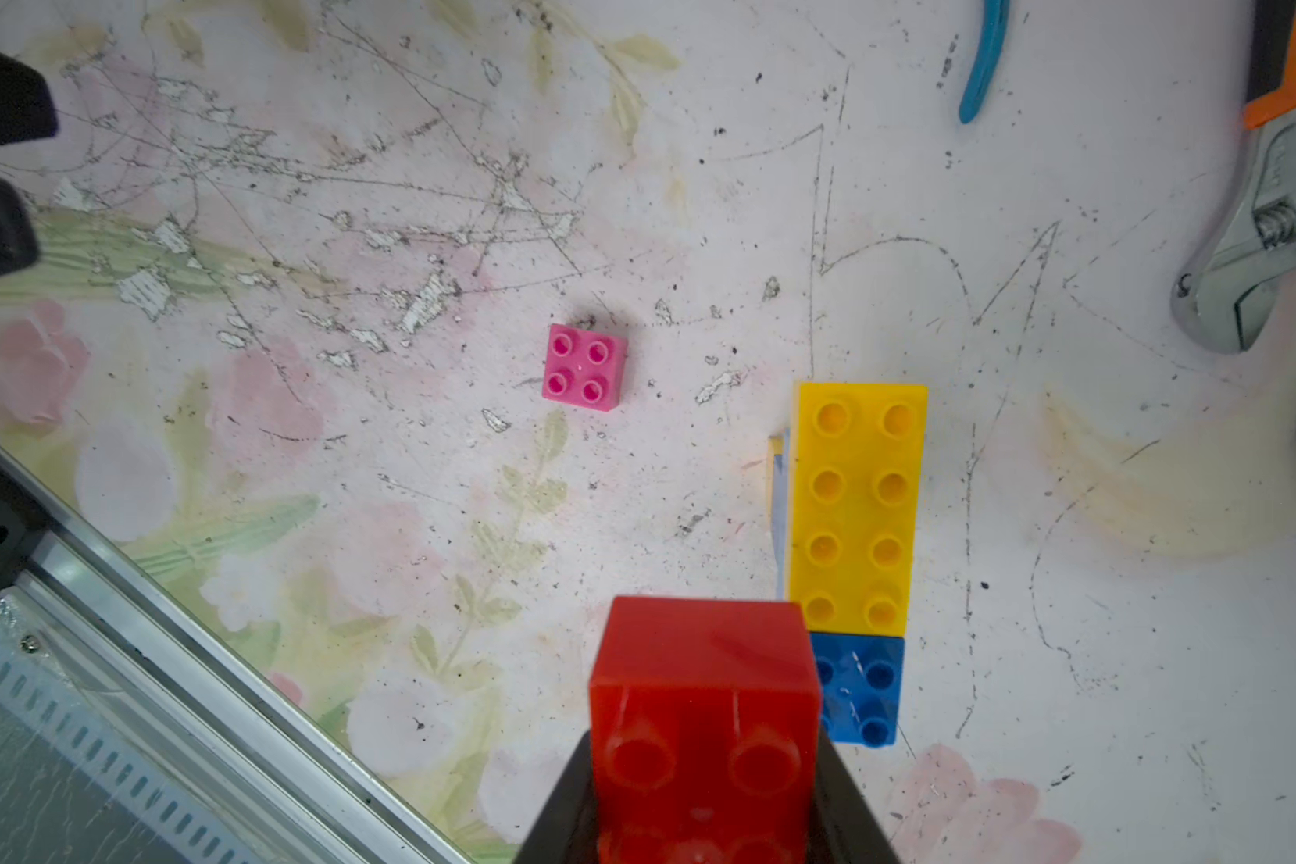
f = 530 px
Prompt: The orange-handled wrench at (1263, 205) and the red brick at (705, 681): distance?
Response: 29.3 cm

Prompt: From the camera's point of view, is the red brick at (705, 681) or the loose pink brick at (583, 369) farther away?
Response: The loose pink brick

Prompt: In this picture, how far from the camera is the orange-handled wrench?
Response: 20.9 cm

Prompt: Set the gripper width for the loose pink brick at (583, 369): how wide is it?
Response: 3.5 cm

